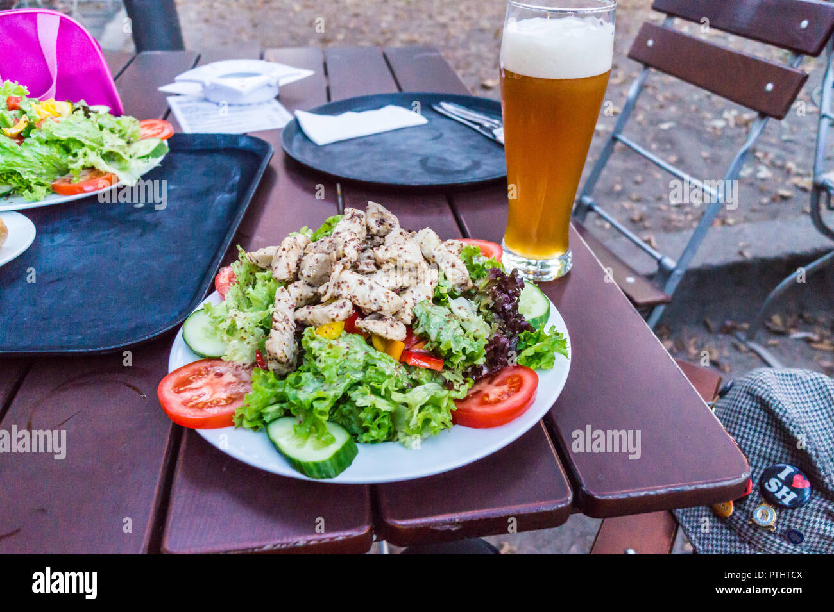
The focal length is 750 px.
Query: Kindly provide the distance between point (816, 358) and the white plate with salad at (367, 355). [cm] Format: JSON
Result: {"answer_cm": 116.5}
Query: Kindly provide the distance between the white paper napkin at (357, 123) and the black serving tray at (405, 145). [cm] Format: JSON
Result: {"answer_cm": 8.6}
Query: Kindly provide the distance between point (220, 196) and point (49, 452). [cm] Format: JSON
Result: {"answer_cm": 36.8}
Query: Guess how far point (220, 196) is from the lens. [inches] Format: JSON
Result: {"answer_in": 31.2}
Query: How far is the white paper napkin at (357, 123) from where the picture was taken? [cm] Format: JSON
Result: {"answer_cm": 96.1}
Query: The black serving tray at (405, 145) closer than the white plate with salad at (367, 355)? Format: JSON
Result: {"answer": false}
